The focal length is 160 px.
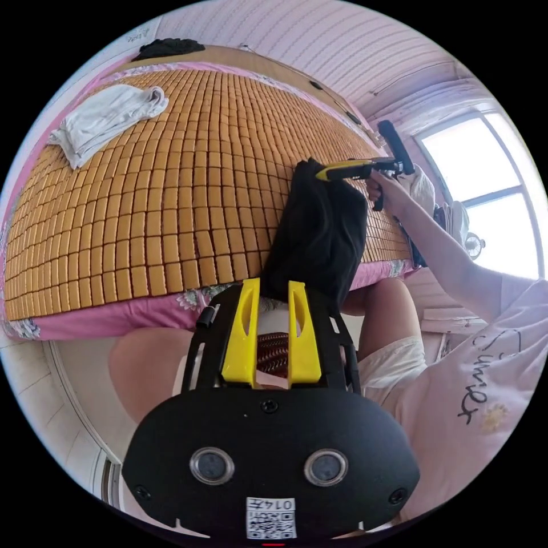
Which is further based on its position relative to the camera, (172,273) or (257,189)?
(257,189)

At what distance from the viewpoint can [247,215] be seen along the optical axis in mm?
309

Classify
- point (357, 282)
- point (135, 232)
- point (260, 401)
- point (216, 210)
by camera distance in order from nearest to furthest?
point (260, 401), point (135, 232), point (216, 210), point (357, 282)

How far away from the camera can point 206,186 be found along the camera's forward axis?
27.2cm

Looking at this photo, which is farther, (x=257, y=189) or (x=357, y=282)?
(x=357, y=282)

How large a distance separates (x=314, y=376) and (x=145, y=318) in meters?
0.280

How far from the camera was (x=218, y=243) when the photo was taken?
0.273m

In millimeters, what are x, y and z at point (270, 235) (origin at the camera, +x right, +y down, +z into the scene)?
(-12, -92, 333)

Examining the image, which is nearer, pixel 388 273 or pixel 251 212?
pixel 251 212

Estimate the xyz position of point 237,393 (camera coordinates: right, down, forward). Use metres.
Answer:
(-0.014, 0.042, 0.049)

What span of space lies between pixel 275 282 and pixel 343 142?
941 mm

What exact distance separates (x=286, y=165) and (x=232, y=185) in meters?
0.194

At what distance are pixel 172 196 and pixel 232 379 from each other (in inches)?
12.49

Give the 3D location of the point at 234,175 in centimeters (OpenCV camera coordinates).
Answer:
(-9.1, -22.8, 30.6)

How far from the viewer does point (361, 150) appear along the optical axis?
78.4cm

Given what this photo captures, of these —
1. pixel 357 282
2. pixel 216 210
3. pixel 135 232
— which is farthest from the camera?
pixel 357 282

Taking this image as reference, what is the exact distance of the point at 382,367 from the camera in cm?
37.6

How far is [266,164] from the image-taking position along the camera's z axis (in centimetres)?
35.2

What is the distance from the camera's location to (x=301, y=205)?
0.340 metres

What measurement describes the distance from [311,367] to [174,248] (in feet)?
0.886

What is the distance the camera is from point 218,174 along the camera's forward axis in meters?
0.284

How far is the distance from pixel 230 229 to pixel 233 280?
9.7cm

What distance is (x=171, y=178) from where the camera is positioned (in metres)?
0.237
